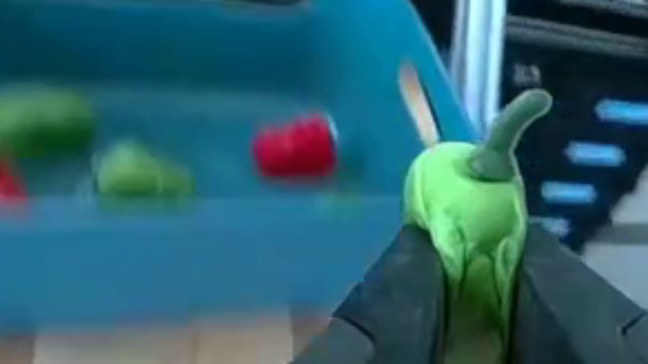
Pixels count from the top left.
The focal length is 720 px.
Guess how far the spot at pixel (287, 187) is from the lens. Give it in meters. Maybe 0.33 meters.
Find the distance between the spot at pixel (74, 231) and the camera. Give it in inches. It's 8 inches away.
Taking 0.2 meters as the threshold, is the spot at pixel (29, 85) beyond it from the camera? yes
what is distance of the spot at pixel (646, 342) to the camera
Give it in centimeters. Maybe 7 centimeters.
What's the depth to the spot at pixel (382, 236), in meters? It's 0.25 meters away.
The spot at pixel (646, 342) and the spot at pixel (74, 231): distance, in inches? Estimated: 7 inches.
